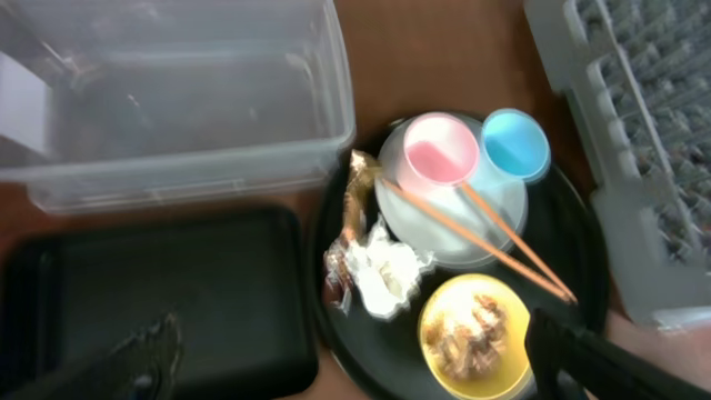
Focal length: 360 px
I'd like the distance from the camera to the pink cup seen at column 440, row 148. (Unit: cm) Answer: 39.7 cm
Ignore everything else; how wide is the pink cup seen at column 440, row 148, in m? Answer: 0.079 m
